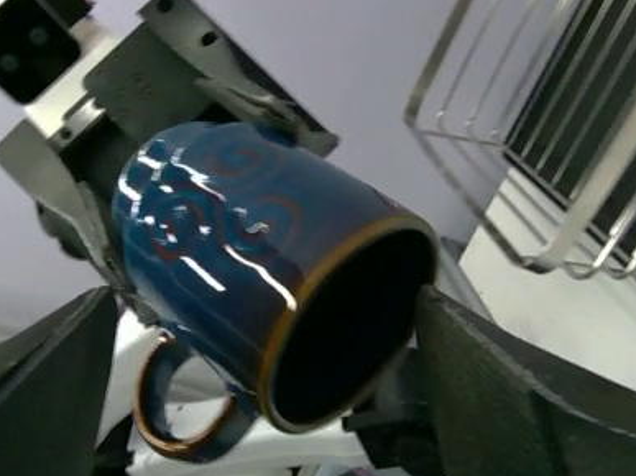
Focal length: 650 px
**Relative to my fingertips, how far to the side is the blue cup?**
right by 4 mm

